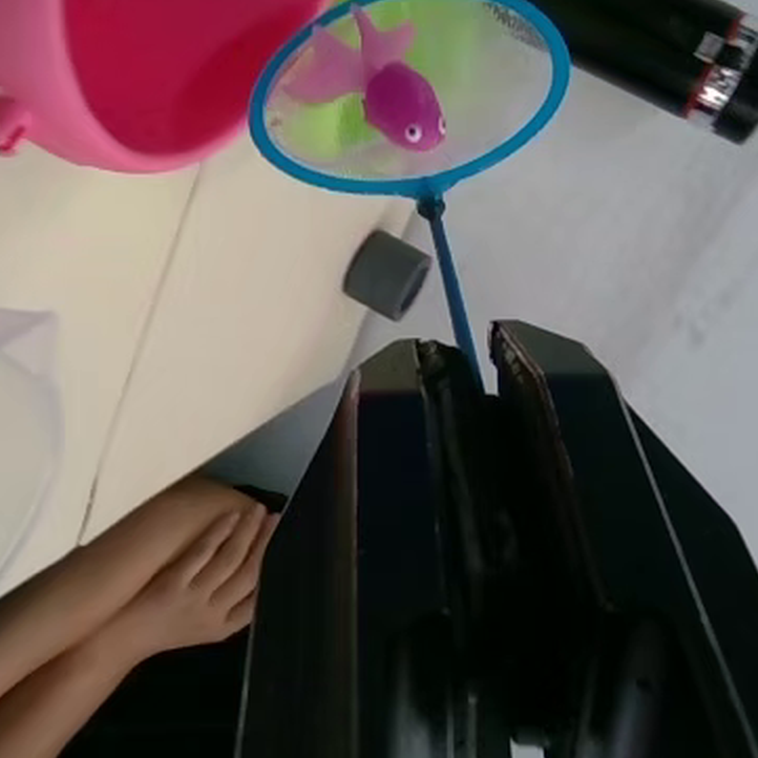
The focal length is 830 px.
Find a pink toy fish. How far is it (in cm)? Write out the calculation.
Position in the image: (404, 108)
Edges: (311, 42), (437, 100)
Span in pixels = sqrt((437 - 311)^2 + (100 - 42)^2) = 139 px
True span ≈ 3.5 cm
Distance = focal length * true span / span in pixels = 830 * 3.5 / 139 = 20.9 cm
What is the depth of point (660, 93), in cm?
52.6
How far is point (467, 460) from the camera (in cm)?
7.2
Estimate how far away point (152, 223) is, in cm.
36.2
